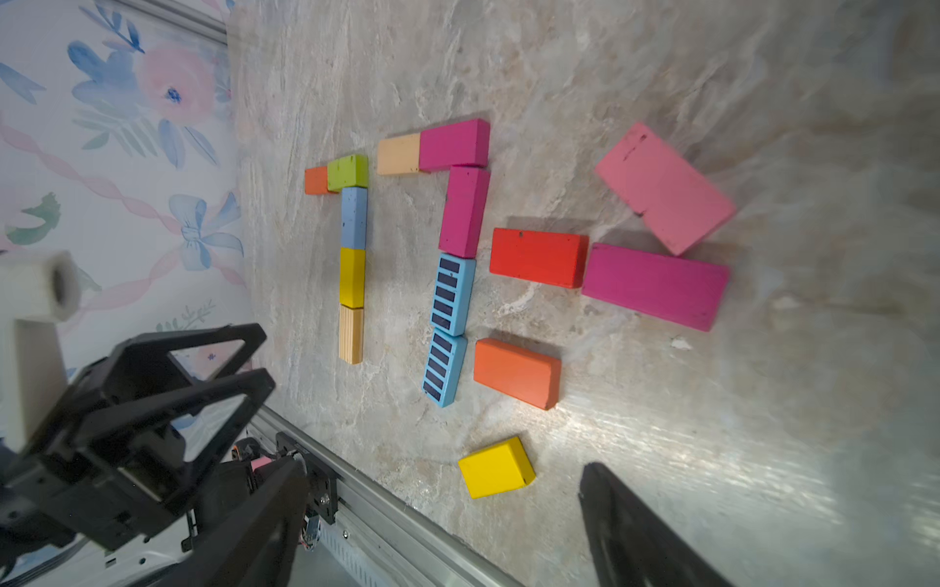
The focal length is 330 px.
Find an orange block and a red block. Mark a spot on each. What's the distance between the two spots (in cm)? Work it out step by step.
Orange block: pixel (524, 373), depth ≈ 22.0 cm
Red block: pixel (543, 258), depth ≈ 20.5 cm
Offset across the image ≈ 7.2 cm
Depth offset = 22.0 − 20.5 = 1.5 cm
Distance = √(offset across the image² + depth offset²) = √(7.2² + 1.5²) = 7.4 cm
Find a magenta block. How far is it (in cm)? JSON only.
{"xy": [670, 288], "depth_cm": 16.0}
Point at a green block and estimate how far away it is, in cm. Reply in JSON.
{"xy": [347, 172], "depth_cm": 35.2}
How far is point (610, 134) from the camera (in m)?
0.188
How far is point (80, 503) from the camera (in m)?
0.156
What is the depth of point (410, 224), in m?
0.313
